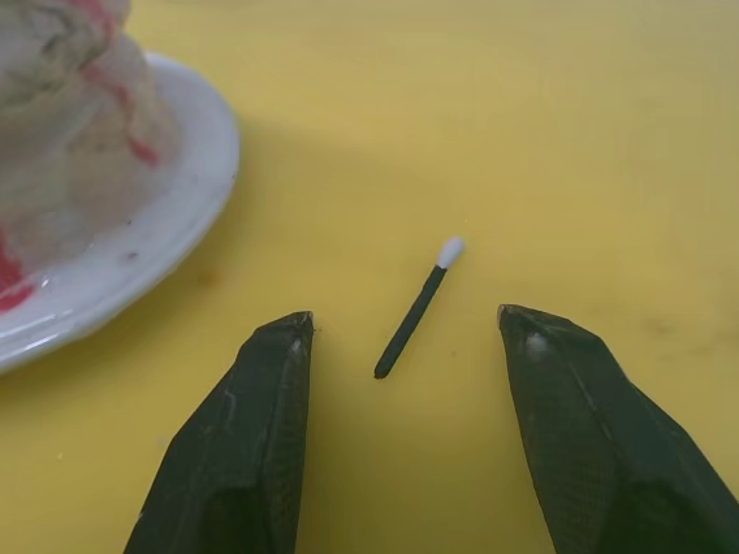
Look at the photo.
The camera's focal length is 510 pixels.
**Question:** Let me know the depth of the point at [190, 146].
**Answer:** 12.1 cm

**Question:** Give me the depth of the point at [55, 168].
**Answer:** 9.3 cm

**Question:** Depth-wise, which is further back, the point at [423, 349] or the point at [4, 120]?
**Answer:** the point at [423, 349]

**Question:** Range to the point at [195, 129]?
**Answer:** 12.7 cm

